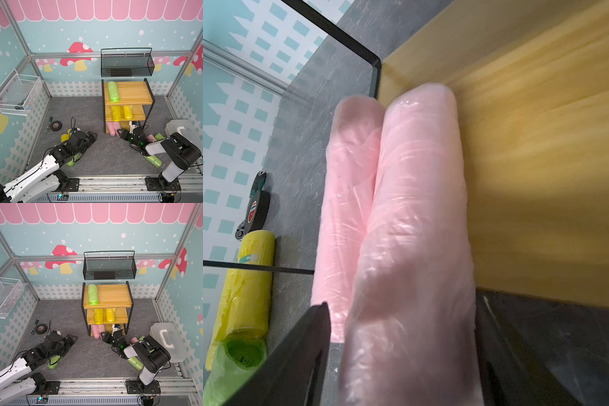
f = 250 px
What move in the gripper's own frame would carry the fingertips to the crinkly pale pink roll near (414, 238)? Measure in cm.
Answer:
right: 0.5cm, up: 2.9cm and forward: 1.3cm
